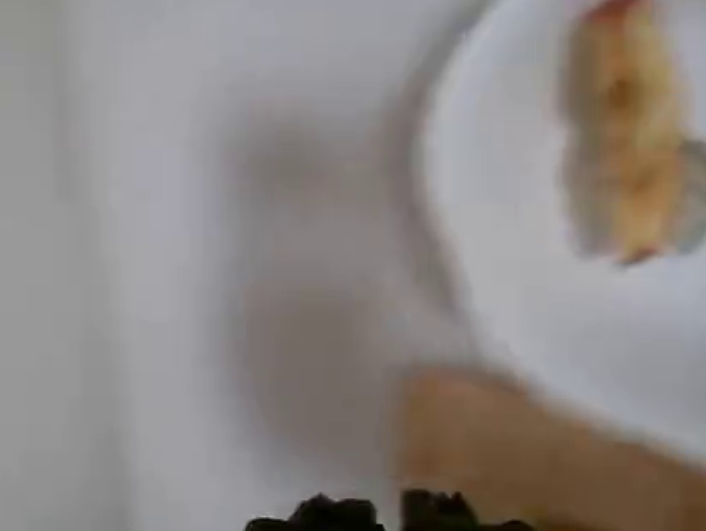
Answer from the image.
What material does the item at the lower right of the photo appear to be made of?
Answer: It appears to be made of wood.
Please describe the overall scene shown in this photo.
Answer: The photo is a blurry view of a pale surface, with a round white dish at the right holding a yellowish piece of food with reddish ends that resembles a piece of apple. A brown, wood-like item lies below the dish, and the dark tips of a gripper are visible at the bottom edge. Soft shadows fall across the pale surface.
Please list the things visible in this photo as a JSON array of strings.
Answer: ["white dish", "yellowish piece of food with reddish ends", "brown wood-like item", "dark gripper tips", "pale surface"]
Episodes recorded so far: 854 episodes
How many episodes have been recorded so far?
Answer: 854 episodes
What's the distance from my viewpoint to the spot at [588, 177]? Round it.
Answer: 0.20 m
